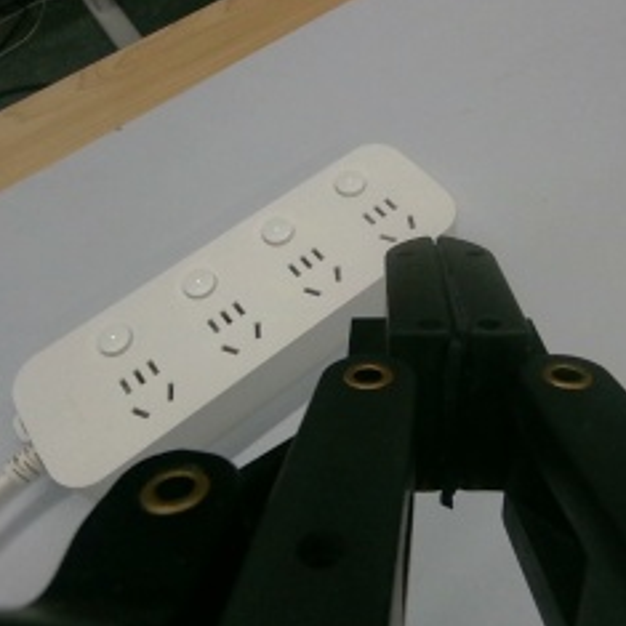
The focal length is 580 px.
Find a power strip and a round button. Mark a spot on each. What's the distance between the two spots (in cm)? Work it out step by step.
Power strip: at (145, 384), depth ≈ 23.3 cm
Round button: at (115, 339), depth ≈ 24.2 cm
Offset in the image plane ≈ 2.4 cm
Depth offset = 24.2 − 23.3 = 0.9 cm
Straight-line distance = √(offset in the image plane² + depth offset²) = √(2.4² + 0.9²) = 2.6 cm
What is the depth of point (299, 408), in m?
0.256
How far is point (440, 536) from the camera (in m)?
0.226
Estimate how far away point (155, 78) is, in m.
0.398
